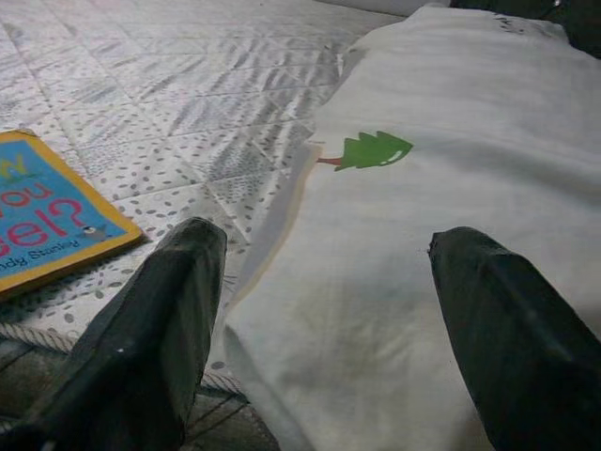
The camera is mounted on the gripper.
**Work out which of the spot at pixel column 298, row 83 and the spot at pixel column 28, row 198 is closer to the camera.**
the spot at pixel column 28, row 198

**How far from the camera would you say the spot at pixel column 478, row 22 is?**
16.5 inches

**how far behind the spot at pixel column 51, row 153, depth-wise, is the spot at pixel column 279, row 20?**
24.0 inches

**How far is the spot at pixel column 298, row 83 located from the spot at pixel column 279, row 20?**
17.3 inches

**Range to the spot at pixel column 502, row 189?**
7.6 inches

